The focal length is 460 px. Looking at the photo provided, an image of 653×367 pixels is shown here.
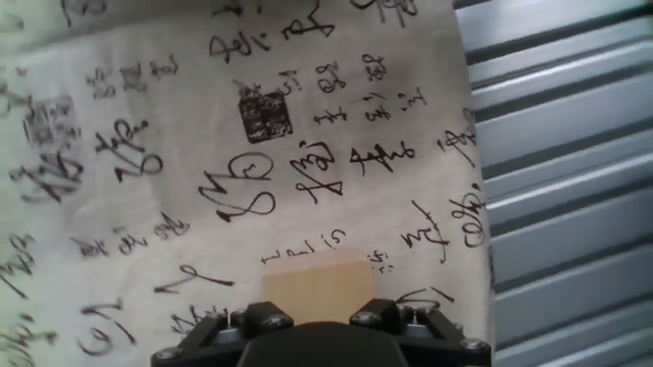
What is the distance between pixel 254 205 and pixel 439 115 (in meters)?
0.136

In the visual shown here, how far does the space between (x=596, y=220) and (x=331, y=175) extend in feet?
0.690

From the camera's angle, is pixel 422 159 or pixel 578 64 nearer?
pixel 422 159

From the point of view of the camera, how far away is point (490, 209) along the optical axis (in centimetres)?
34.3

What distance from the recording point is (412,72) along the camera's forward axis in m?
0.308

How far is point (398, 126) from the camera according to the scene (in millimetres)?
306

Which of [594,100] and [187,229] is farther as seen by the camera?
[594,100]

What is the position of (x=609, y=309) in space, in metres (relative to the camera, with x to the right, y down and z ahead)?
(0.213, 0.099, 0.351)

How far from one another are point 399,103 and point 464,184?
6.9cm

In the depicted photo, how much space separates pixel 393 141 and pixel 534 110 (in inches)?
4.81

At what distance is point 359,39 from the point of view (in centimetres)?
30.4

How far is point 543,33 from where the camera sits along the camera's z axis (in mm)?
347

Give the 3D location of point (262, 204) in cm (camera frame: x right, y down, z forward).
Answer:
(-4.3, 1.6, 29.6)

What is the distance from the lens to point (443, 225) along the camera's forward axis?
0.305m

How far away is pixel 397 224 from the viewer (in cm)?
30.3

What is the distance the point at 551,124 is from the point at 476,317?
156 millimetres

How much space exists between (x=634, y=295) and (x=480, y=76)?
0.204 metres

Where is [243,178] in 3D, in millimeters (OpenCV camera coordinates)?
(-55, 0, 296)

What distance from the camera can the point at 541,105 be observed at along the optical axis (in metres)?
0.349

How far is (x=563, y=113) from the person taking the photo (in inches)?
13.81

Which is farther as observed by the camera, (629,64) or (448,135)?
(629,64)
